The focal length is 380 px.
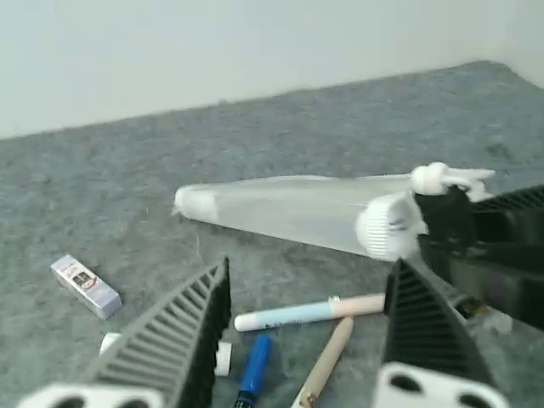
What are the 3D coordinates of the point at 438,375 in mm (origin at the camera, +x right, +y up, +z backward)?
(33, -33, -76)

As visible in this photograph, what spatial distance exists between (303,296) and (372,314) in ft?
0.181

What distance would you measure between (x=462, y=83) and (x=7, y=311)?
0.733m

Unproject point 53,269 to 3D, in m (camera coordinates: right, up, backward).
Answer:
(-0.168, -0.049, -0.296)

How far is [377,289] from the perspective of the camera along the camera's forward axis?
322mm

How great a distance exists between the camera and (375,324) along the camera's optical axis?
0.294 m

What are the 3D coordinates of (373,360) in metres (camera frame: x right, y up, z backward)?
(0.071, -0.109, -0.272)

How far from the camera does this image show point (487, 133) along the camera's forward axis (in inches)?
22.11

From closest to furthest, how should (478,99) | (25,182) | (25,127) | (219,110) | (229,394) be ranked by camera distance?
(229,394), (25,182), (25,127), (219,110), (478,99)

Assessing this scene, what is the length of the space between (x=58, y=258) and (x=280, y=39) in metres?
0.411

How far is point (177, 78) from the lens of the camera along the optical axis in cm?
51.7

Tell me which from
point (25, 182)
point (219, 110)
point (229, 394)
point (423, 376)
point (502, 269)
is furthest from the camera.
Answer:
point (219, 110)

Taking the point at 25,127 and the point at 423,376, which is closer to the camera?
the point at 423,376

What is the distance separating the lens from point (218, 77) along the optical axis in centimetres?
54.4

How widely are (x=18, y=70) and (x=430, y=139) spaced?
519mm

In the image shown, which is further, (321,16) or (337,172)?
(321,16)

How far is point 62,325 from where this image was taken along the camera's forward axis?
27.5 cm

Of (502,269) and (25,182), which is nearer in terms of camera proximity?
(502,269)

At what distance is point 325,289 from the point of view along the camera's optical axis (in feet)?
1.042

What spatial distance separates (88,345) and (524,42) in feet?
2.818

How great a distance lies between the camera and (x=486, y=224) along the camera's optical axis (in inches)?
6.10

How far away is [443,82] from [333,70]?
21.0cm

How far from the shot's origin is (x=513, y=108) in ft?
2.054
